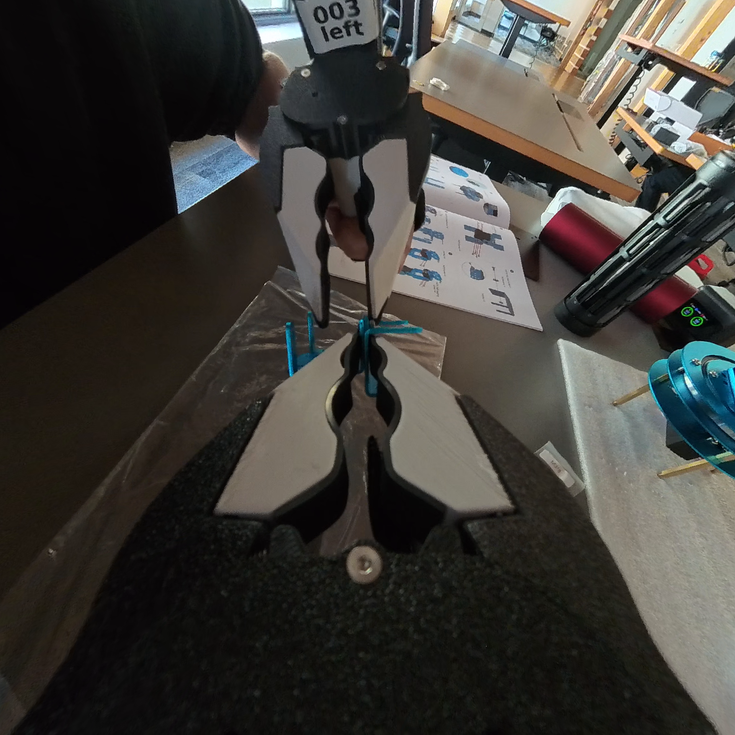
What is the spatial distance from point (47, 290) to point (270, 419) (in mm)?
254

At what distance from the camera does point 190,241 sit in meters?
0.289

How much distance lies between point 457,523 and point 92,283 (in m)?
0.302

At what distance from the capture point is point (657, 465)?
0.276 m

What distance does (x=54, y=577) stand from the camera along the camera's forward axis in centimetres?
14.3

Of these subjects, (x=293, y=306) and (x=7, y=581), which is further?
(x=293, y=306)

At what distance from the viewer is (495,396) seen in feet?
0.913

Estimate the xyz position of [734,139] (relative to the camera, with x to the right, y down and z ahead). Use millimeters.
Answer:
(2895, -1798, 2419)

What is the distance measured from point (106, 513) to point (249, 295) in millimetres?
180

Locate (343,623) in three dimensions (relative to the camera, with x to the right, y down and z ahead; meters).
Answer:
(-0.003, 0.037, 0.045)

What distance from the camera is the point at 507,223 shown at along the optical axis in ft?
1.567

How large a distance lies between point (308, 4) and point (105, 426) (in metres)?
0.251

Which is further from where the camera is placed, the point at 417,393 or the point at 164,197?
the point at 164,197

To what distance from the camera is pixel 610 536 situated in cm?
22.5

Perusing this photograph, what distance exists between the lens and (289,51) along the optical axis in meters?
2.498

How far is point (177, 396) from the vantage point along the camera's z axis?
0.204 metres

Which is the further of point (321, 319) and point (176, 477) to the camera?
point (321, 319)

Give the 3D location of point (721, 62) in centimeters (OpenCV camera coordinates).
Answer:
(484.7, -417.8, 418.9)

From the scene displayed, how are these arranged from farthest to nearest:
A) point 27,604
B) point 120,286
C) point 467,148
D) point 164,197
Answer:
point 467,148 → point 164,197 → point 120,286 → point 27,604

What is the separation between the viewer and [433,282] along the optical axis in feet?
1.156

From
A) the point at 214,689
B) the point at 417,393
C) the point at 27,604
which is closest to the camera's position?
the point at 214,689

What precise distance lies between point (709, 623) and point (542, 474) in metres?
0.274

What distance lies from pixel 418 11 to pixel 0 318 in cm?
149.5
